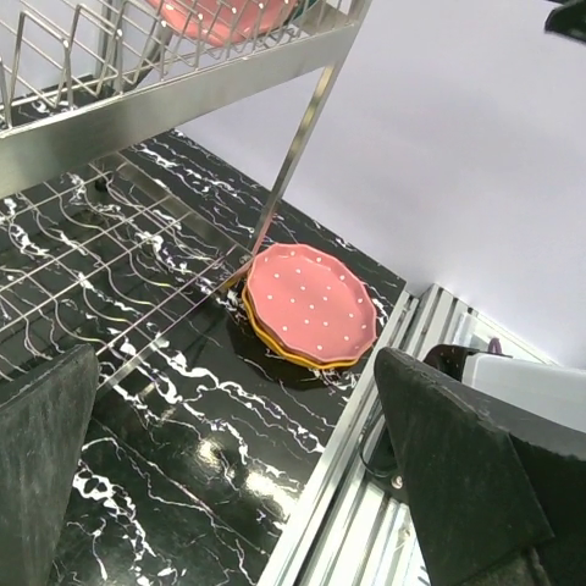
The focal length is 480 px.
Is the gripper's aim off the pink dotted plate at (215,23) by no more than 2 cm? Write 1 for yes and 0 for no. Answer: 0
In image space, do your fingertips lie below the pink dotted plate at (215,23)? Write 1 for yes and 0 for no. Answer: 1
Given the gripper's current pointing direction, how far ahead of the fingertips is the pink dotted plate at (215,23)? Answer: 35.1 cm
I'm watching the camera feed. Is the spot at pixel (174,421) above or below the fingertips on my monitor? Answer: below
